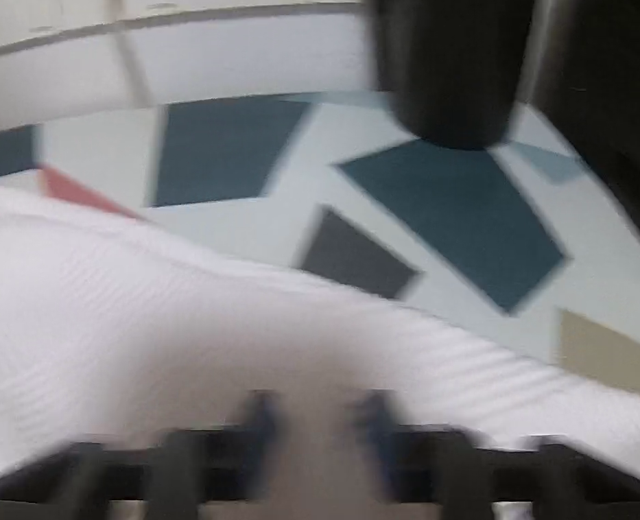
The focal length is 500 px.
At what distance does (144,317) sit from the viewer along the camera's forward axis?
0.196 m

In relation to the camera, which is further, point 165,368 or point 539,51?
point 539,51

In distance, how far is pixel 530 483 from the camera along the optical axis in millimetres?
74

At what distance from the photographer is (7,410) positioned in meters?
0.160

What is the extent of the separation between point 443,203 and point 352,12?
163 mm

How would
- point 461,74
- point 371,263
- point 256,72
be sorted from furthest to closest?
point 256,72 → point 461,74 → point 371,263

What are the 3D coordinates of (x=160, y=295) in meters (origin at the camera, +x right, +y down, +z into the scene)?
(-0.066, 0.014, 0.204)

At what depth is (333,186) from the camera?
266 millimetres

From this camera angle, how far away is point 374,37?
1.118 ft

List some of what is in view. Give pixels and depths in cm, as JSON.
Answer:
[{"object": "mat", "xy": [455, 217], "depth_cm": 25.0}, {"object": "garment", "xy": [69, 315], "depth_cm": 19.5}]

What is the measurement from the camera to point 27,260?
21.0cm

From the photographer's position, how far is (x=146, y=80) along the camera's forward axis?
33.2 cm

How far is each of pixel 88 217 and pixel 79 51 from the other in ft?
0.517

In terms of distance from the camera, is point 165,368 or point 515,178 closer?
point 165,368

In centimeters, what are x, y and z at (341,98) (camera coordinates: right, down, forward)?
(1.4, -11.2, 34.4)

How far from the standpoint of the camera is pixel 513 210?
0.256 meters

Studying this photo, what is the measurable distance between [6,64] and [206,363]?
0.283 meters

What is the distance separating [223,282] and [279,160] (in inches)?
3.91
